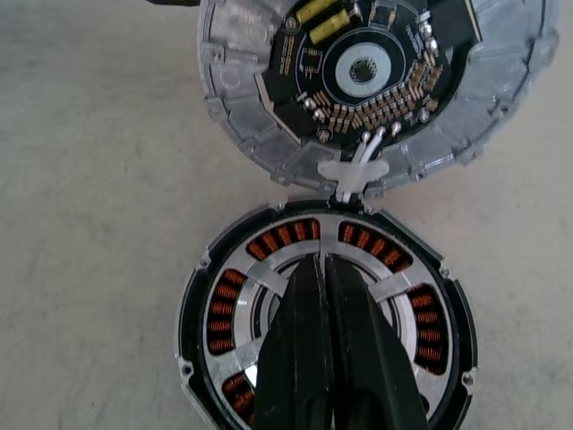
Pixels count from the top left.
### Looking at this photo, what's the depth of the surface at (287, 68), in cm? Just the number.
9.7

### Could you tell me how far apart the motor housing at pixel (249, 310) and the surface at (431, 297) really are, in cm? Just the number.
5.4

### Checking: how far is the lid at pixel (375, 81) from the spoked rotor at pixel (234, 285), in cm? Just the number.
7.1

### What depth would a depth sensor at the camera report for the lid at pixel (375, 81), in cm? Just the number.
9.8

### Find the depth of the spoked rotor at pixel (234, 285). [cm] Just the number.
10.5

